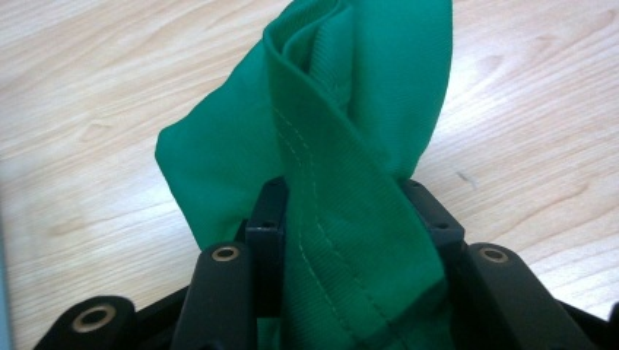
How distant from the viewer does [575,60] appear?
0.200m

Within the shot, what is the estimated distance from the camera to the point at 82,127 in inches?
8.47

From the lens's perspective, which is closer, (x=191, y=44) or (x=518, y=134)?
(x=518, y=134)

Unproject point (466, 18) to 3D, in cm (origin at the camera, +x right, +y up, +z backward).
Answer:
(10.7, 10.8, -21.5)

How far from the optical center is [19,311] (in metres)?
0.183

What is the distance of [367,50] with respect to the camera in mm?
81

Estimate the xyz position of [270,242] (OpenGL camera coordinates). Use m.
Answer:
(-0.009, -0.015, -0.070)

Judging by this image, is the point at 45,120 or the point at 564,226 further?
the point at 45,120

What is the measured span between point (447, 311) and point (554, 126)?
181 millimetres

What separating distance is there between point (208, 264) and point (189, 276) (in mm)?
133

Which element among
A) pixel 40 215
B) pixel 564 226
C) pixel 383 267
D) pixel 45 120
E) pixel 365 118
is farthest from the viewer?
pixel 45 120

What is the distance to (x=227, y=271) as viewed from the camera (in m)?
0.061

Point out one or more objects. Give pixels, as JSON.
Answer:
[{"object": "green cloth", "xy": [343, 168]}]

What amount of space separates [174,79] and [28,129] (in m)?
0.107

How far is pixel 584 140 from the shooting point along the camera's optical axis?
0.607 ft

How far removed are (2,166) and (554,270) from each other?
1.127 feet

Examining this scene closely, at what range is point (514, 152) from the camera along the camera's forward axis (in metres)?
0.186

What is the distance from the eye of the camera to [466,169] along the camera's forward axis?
0.186 metres
